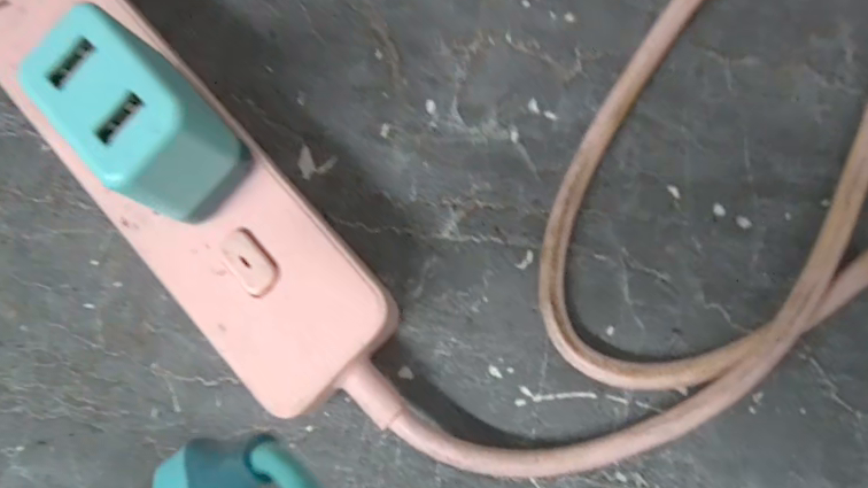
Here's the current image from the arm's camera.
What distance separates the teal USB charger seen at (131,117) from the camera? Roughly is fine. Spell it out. Eighteen centimetres
